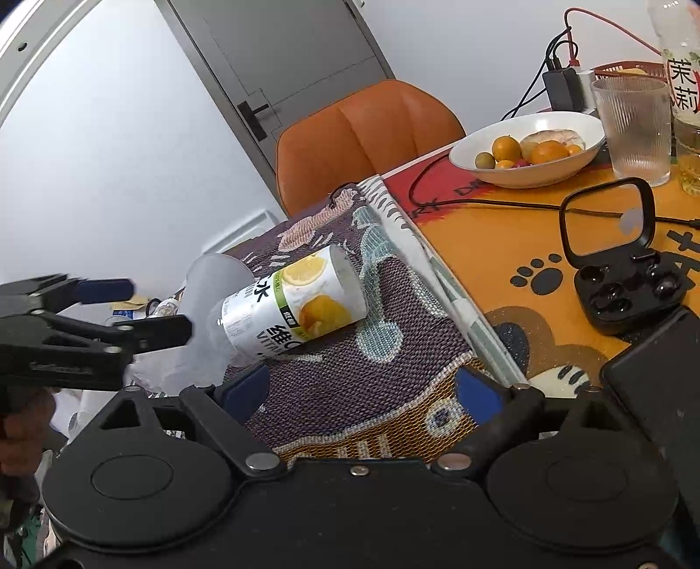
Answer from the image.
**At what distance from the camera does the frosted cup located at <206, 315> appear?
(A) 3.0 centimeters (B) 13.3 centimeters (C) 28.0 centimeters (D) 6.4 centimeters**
C

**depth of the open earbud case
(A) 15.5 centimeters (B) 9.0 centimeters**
A

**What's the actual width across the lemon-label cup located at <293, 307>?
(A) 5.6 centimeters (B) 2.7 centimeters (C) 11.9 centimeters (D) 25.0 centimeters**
A

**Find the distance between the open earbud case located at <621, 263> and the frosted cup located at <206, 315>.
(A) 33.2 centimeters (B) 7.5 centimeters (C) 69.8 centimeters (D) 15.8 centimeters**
A

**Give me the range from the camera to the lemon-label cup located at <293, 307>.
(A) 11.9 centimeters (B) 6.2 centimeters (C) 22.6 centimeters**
C

